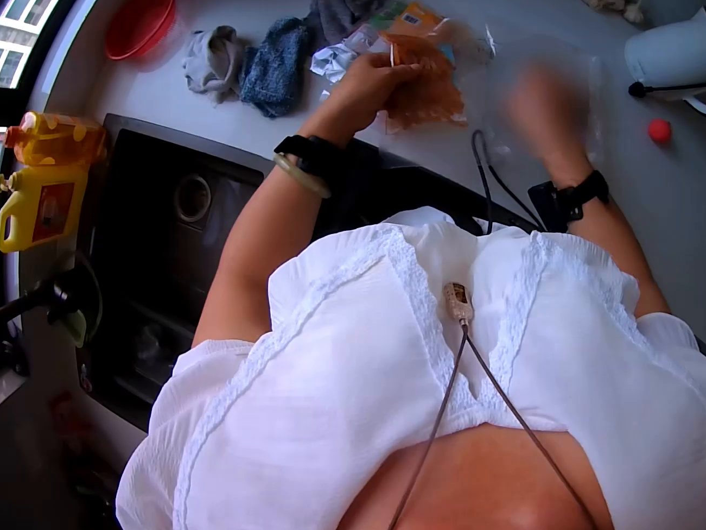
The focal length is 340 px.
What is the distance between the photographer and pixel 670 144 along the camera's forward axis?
40.6 centimetres

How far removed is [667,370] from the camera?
11.8 cm

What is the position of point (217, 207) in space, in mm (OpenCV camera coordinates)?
(-311, -132, 706)

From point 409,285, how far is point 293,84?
41.0cm

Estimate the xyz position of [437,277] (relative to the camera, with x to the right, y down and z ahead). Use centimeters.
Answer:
(4.8, 0.7, 18.9)

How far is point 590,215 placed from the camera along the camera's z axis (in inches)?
11.21

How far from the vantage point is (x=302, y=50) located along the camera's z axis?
44.5 cm

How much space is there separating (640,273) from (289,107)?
1.694 feet

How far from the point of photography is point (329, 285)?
0.189 m

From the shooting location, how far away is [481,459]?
13.0 cm

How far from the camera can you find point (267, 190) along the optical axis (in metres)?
0.315

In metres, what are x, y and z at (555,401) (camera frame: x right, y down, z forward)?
(0.093, 0.063, 0.125)

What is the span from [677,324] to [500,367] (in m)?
0.214

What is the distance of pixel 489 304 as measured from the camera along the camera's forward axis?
0.189 m

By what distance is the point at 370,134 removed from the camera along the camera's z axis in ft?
1.517
